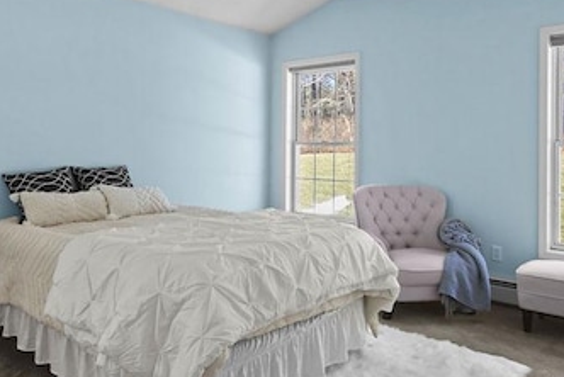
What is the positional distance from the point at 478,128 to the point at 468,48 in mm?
710

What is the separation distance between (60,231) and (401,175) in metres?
3.12

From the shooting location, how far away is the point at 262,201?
19.7ft

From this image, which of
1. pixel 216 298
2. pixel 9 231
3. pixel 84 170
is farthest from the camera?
pixel 84 170

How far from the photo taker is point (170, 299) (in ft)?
7.09

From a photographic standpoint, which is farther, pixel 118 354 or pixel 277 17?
pixel 277 17

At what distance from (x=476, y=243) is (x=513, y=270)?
1.29ft

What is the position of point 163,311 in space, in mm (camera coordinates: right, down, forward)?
(-496, 511, 2160)

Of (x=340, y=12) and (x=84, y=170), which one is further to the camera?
(x=340, y=12)

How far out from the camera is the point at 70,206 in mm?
3578

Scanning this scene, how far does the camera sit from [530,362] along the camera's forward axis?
321 cm

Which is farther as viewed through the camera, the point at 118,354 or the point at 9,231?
the point at 9,231

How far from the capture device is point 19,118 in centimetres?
381

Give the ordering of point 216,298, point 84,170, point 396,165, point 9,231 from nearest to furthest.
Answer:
point 216,298 < point 9,231 < point 84,170 < point 396,165

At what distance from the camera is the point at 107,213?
381cm

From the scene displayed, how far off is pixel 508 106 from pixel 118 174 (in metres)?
3.33

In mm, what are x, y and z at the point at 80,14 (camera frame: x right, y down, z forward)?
(-1678, -1454, 4142)

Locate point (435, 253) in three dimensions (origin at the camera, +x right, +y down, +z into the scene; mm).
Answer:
(1260, 529, 4284)

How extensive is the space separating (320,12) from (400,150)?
5.84 feet

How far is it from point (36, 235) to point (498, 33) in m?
3.88

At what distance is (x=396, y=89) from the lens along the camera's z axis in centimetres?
494

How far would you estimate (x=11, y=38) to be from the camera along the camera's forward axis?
3.73 metres

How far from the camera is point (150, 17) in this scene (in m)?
4.67
